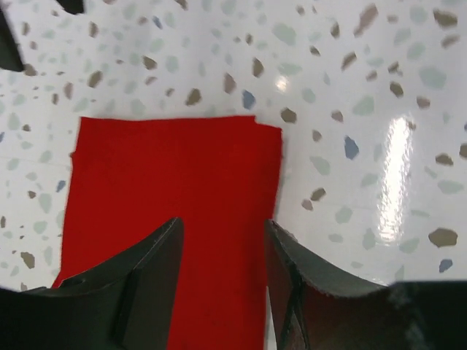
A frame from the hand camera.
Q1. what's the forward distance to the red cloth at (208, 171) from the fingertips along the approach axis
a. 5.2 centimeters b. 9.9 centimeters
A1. b.

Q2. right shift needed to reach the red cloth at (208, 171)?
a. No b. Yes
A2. a.

